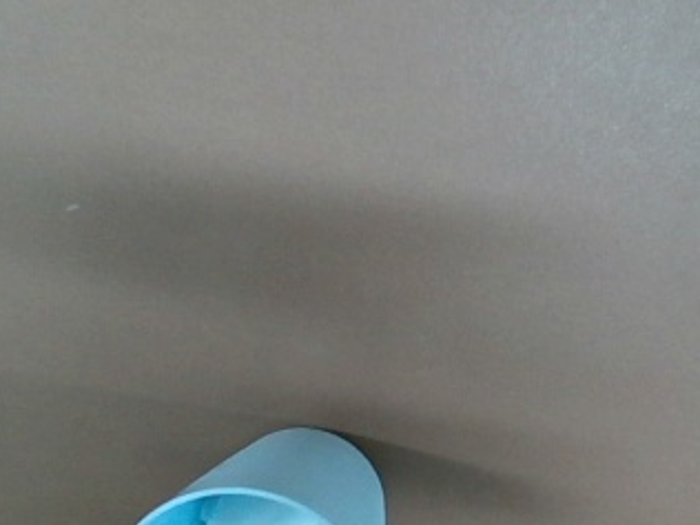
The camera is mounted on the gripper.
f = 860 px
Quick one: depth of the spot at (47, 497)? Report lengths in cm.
~32.6cm
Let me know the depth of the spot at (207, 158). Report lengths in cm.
~29.7cm
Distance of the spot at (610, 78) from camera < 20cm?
no
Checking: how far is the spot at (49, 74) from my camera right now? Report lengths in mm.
~303mm
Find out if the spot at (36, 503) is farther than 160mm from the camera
yes
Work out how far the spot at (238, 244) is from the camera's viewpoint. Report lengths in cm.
~29.9cm
